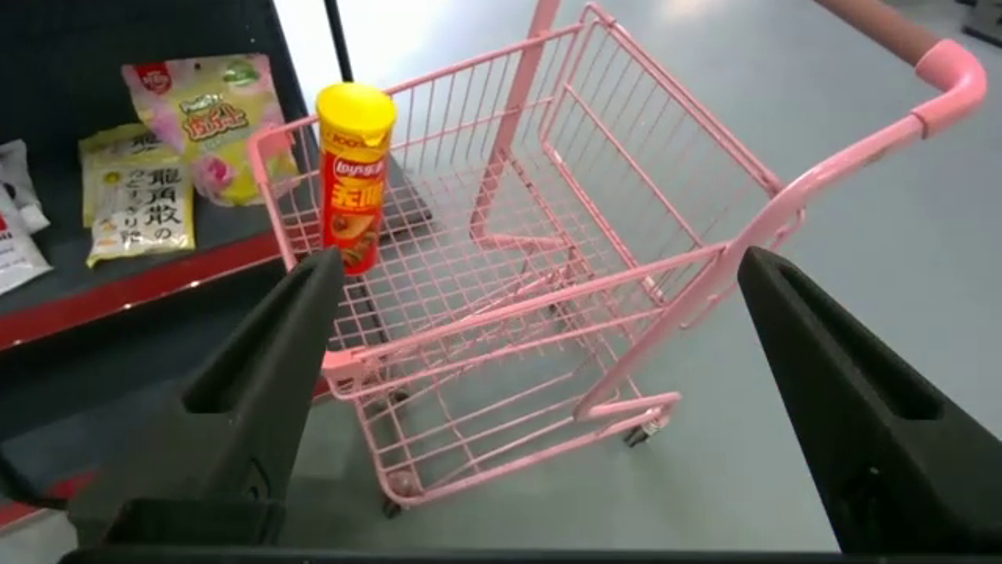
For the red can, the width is 6.0 centimetres.
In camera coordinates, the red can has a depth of 48.4 centimetres.
